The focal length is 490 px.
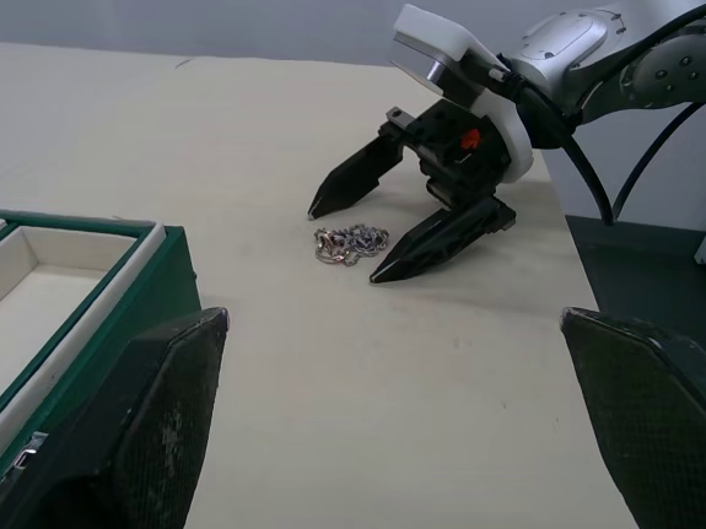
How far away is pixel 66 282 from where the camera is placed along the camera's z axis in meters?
0.186

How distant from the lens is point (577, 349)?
0.092 m

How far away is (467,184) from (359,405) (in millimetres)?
131

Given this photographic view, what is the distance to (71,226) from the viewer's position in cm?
18.8

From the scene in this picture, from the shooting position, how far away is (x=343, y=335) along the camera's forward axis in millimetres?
223

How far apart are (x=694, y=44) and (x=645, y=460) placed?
25.5 cm

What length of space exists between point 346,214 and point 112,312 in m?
0.176

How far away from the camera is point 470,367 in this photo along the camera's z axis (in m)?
0.208

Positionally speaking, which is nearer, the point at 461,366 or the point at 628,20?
the point at 461,366

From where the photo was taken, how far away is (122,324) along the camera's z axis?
0.157 metres

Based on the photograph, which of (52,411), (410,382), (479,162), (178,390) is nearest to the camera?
(178,390)

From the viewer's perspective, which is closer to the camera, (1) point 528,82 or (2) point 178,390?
(2) point 178,390

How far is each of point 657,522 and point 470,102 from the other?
0.213m

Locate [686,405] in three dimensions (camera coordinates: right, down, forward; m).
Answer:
(0.045, 0.019, 0.064)

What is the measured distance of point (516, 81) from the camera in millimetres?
213

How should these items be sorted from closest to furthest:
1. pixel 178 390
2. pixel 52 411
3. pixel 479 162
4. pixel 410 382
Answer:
1. pixel 178 390
2. pixel 52 411
3. pixel 410 382
4. pixel 479 162

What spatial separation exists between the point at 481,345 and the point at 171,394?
6.76 inches

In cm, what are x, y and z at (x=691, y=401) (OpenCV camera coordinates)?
(4.5, 1.8, 6.3)

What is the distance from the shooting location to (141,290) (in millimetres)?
168

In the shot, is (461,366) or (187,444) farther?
(461,366)

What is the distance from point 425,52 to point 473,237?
0.316ft

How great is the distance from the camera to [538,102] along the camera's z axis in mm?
231

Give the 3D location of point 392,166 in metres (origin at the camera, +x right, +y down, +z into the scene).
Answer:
(0.026, -0.064, 0.318)
